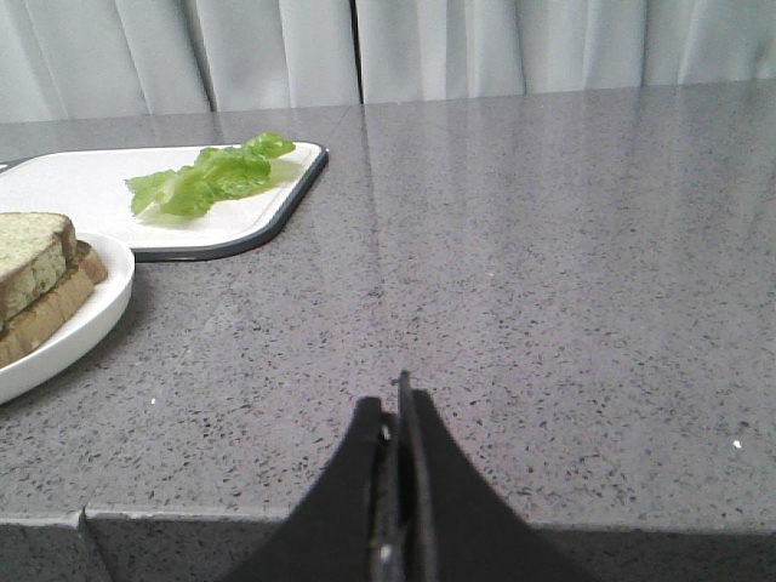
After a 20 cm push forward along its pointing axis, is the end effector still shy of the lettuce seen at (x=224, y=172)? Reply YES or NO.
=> YES
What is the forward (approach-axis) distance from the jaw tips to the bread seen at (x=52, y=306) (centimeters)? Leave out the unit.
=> 18.2
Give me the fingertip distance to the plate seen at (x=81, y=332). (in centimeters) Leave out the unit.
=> 21.3
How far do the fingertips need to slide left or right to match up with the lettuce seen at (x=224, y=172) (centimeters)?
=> 13.1 left
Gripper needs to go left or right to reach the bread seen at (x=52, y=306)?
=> left
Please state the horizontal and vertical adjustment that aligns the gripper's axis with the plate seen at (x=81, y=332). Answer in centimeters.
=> 14.2 left, 5.0 down
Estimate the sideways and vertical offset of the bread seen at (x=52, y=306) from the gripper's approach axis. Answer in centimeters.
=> 17.2 left, 5.0 down
